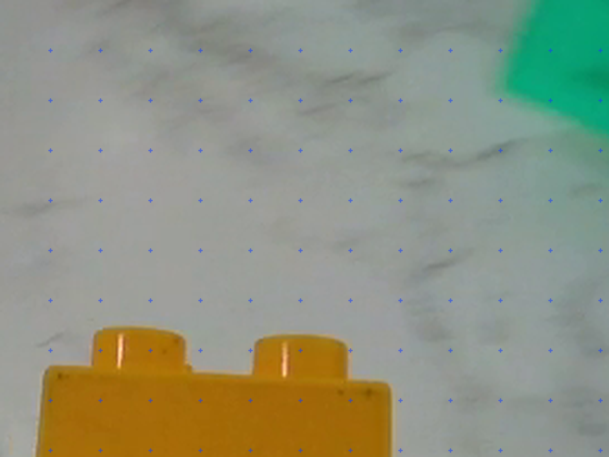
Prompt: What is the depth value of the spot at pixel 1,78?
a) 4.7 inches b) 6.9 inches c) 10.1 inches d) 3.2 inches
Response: c

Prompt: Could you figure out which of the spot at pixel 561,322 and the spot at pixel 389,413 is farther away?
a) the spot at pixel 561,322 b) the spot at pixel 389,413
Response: a

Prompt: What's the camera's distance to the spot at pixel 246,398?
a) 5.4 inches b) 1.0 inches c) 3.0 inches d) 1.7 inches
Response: c

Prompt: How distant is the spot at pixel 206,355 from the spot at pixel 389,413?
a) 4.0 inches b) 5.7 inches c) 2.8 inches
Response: b

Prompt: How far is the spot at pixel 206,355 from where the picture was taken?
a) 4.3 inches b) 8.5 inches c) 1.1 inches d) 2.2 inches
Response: b

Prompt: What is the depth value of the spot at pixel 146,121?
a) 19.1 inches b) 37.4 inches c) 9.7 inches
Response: c

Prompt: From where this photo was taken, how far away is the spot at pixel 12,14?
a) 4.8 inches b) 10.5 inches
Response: b

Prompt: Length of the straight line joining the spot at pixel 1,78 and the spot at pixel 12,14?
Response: 0.9 inches.

